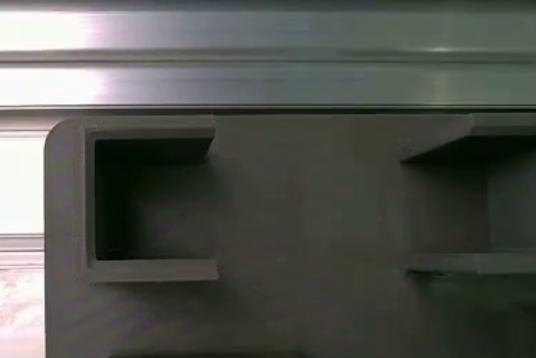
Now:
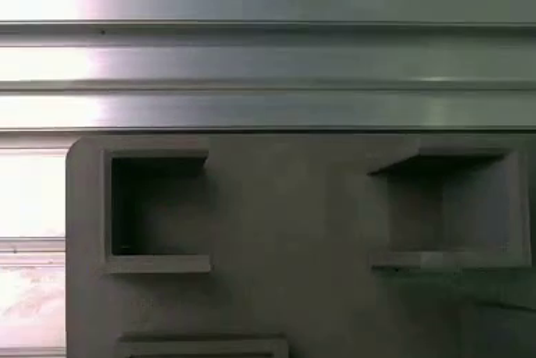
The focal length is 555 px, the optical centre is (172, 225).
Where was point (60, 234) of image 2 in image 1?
[39, 231]
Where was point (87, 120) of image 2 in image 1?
[70, 97]
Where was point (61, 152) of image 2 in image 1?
[41, 135]
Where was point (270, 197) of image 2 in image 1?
[286, 187]
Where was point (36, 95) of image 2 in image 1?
[12, 68]
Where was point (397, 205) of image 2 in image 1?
[435, 198]
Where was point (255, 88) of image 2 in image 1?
[268, 60]
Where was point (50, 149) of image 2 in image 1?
[28, 131]
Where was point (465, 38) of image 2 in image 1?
[514, 3]
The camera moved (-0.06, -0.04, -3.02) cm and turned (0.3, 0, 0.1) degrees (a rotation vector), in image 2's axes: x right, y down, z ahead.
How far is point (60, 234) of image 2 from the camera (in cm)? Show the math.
Match in image 1: (39, 231)
Lens distortion: small
Without the rotation = (39, 231) rotated by (-0.3, 0, -0.1) degrees = (39, 234)
Shift in x = 39 − 60 = -21 px
Pixels from centre = 39 − 172 = -133 px
Depth = (focal length × move right − pixels from centre × move ahead) / shift = (555 × (-0.06) − (-133) × (-3.02)) / (-21) = (-33.3 − 401.66) / (-21) = -434.96 / (-21) = 20.7 cm
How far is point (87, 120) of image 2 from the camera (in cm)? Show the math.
Match in image 1: (70, 97)
Lens distortion: small
Without the rotation = (70, 97) rotated by (-0.3, 0, -0.1) degrees = (70, 100)
Shift in y = 100 − 120 = -20 px
Pixels from centre = 100 − 225 = -125 px
Depth = (focal length × move down − pixels from centre × move ahead) / shift = (555 × (-0.04) − (-125) × (-3.02)) / (-20) = (-22.2 − 377.5) / (-20) = -399.7 / (-20) = 20.0 cm
